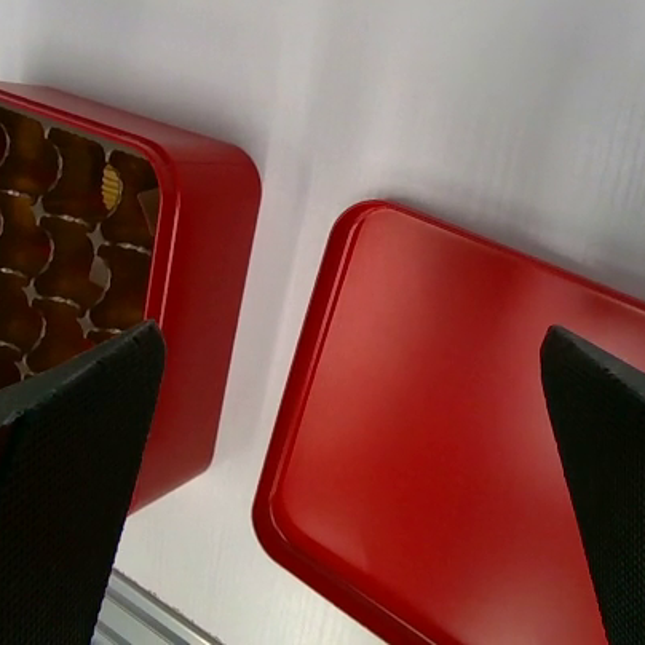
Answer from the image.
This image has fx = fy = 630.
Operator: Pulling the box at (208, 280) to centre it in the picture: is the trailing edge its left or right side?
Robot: Left
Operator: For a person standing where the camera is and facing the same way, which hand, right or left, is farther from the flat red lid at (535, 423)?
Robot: Left
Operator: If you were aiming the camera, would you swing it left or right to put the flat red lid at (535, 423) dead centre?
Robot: Right
